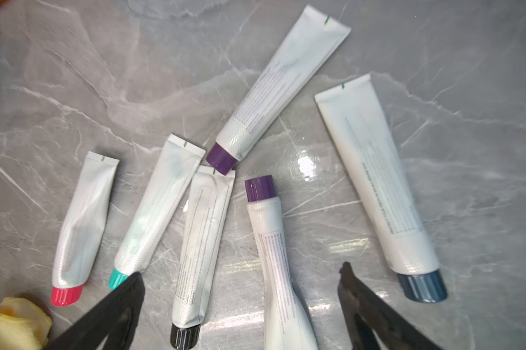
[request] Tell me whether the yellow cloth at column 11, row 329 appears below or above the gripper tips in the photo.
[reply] below
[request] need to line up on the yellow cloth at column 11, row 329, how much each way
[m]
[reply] left: 0.275 / down: 0.175
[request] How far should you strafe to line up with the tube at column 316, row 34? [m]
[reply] right: 0.070
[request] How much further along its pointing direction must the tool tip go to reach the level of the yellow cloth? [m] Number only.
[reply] 0.066
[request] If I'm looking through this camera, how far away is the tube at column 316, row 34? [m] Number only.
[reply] 0.188
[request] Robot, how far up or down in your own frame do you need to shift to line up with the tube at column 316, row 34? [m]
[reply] up: 0.113
